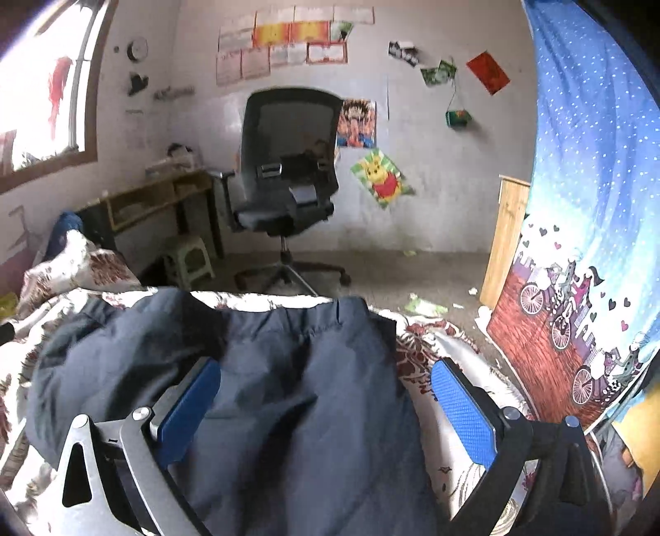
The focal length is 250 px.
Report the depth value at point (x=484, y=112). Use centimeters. roughly 127.2 centimeters
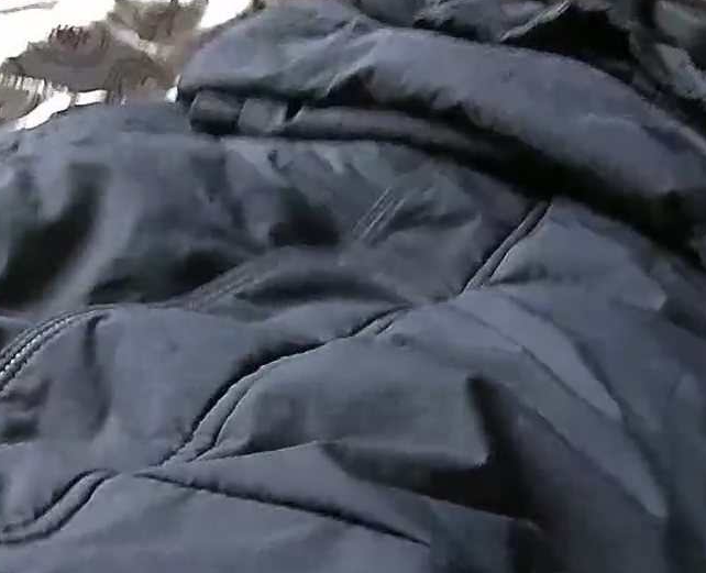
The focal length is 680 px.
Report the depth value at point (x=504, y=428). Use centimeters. roughly 15.3 centimeters
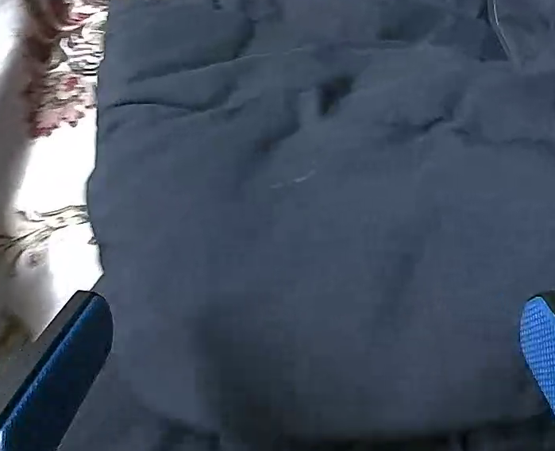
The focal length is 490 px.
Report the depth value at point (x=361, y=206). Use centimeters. roughly 16.5 centimeters
